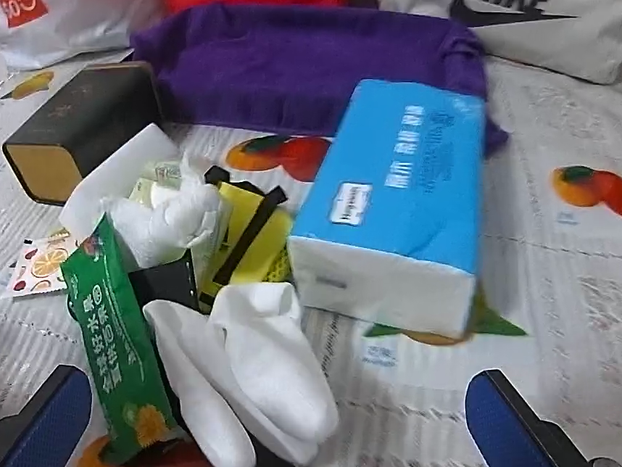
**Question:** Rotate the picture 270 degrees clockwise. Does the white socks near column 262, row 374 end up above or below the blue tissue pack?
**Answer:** Below

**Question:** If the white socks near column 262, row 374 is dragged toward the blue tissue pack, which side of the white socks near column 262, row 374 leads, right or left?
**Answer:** Right

